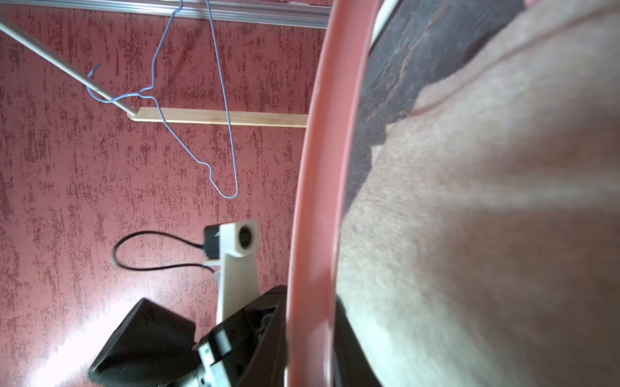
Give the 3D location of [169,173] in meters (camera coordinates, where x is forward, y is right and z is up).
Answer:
(0.565, -0.355, 0.039)

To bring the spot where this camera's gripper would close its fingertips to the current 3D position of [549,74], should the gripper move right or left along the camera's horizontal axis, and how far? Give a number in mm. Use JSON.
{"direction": "right", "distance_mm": 126}

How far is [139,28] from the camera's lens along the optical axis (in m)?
0.537

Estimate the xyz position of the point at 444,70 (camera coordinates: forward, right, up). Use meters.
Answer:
(0.190, 0.121, 0.097)

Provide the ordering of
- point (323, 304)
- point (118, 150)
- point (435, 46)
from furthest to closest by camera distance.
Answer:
point (118, 150) → point (435, 46) → point (323, 304)

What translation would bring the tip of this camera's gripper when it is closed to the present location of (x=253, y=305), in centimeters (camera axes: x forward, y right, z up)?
(8.8, -4.5, -4.0)

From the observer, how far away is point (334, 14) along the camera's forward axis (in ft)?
0.228

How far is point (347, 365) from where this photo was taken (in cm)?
6.2

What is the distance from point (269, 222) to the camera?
612mm

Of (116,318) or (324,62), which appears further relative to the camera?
(116,318)

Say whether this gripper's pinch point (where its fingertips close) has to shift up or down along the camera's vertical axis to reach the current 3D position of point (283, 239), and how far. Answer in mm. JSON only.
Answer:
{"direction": "down", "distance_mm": 80}

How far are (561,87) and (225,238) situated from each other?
23.6 centimetres

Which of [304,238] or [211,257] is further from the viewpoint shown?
[211,257]

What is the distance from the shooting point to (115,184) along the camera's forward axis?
1.799 feet

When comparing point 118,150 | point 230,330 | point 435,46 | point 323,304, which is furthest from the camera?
point 118,150

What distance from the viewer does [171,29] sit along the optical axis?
0.548 meters

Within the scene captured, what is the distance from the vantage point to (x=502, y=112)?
131 millimetres

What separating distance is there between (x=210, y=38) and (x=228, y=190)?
369 millimetres

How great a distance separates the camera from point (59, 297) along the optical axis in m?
0.545

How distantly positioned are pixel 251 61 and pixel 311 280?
0.637 meters

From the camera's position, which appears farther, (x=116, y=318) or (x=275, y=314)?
(x=116, y=318)

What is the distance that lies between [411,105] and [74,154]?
2.435ft

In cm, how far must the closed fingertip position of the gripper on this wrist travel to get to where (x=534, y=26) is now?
19.2

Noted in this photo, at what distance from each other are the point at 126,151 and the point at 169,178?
11.8cm

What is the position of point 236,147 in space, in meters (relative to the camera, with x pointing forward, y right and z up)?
(0.587, -0.188, 0.106)

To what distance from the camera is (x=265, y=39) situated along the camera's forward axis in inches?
23.04

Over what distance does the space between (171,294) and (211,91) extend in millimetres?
515
